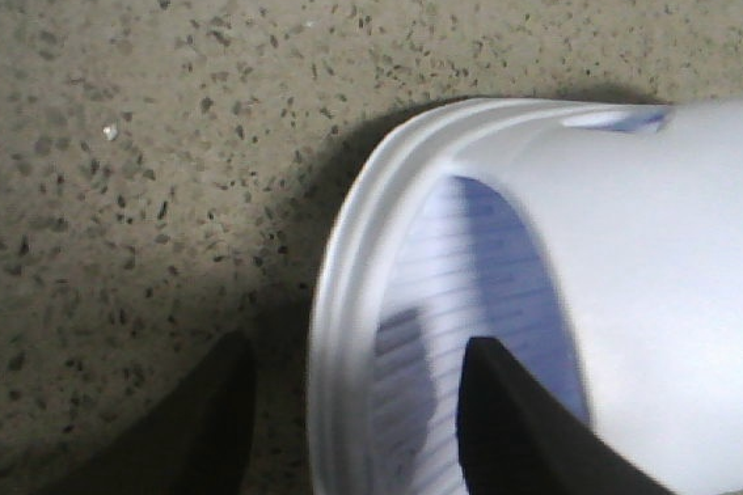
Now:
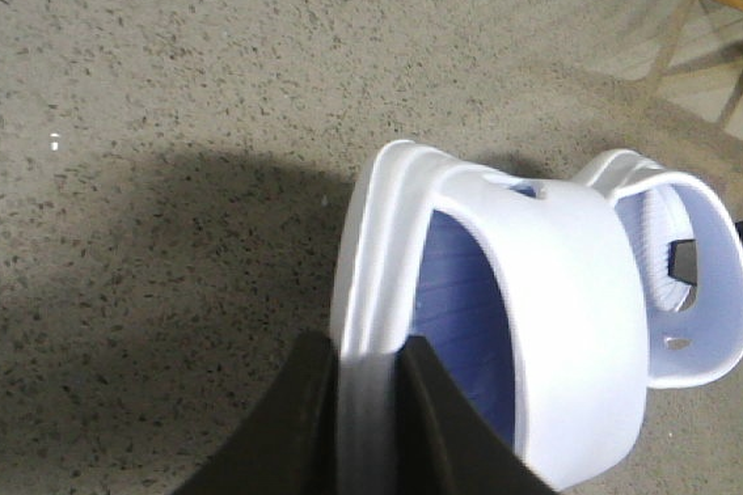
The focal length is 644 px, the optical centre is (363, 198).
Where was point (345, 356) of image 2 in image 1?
moved
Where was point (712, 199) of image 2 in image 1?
out of view
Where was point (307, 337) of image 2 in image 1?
on the gripper
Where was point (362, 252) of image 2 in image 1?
moved
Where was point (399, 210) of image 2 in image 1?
moved
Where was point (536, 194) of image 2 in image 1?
moved
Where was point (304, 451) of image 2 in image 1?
on the gripper
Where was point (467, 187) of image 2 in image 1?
moved
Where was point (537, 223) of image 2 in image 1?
moved
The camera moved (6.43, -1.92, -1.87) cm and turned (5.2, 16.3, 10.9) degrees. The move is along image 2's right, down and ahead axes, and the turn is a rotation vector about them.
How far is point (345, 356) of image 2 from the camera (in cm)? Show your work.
In image 1: it moved, so can't triangulate
Estimated depth ≈ 10.6 cm
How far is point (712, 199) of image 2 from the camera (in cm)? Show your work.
In image 1: out of view, so can't triangulate
Estimated depth ≈ 30.3 cm
